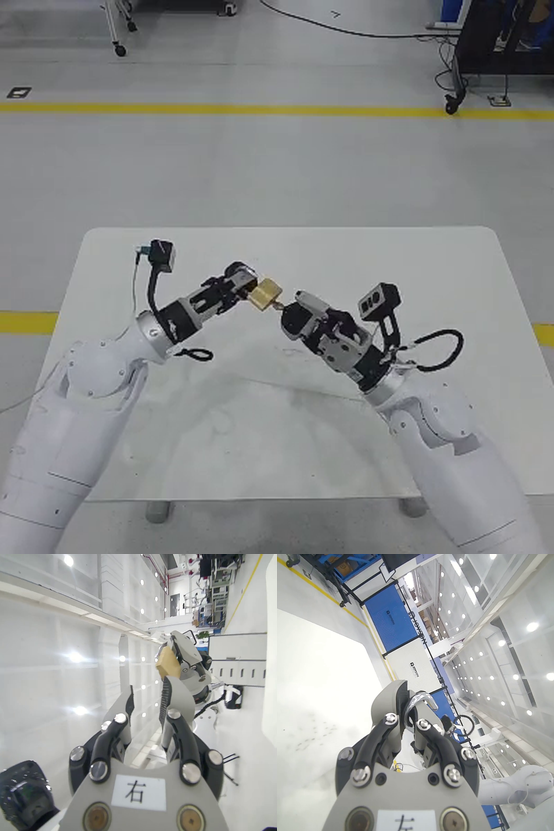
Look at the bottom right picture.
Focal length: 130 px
What's the distance from my viewpoint to the silver shackle at column 420, row 699 in m?
=> It's about 0.13 meters away.
Compute the norm of the vector from the silver shackle at column 420, row 699 to point column 299, row 816. I need it in m.
=> Approximately 0.29 meters.
Give the 3D distance separating point column 390, row 558 and point column 497, row 732. I need it in m.
=> approx 6.54 meters
From where the camera sits, does point column 390, row 558 lie nearer than point column 466, row 696? Yes or no?
=> Yes.
Depth of point column 461, row 570 from the viewer in m?
=> I'd say 3.99 meters.
In this picture, how far from the camera is point column 492, row 766 in m?
=> 5.60 meters from the camera.
Estimate the distance between the camera and point column 299, row 816. I need it in m.
=> The depth is 0.18 meters.
Is point column 497, row 732 or point column 373, row 660 the nearer one?
=> Pretty sure it's point column 373, row 660.
